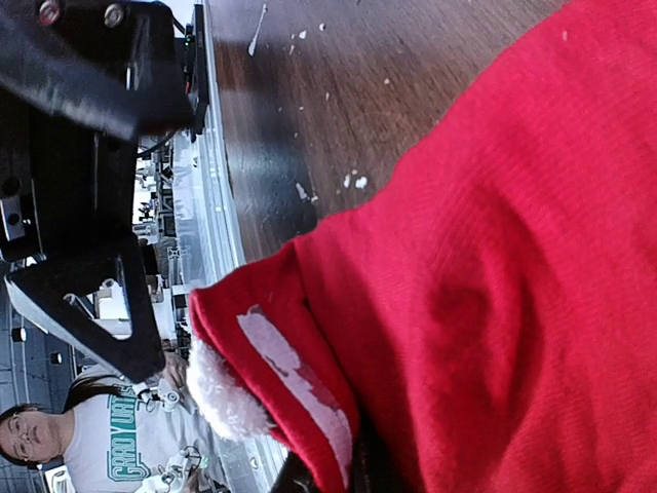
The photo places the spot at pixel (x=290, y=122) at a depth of 4.9 inches.
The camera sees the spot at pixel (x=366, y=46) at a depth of 3.1 inches.
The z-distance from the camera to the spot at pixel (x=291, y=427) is 2.5 inches.
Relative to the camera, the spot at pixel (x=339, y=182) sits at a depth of 3.8 inches.
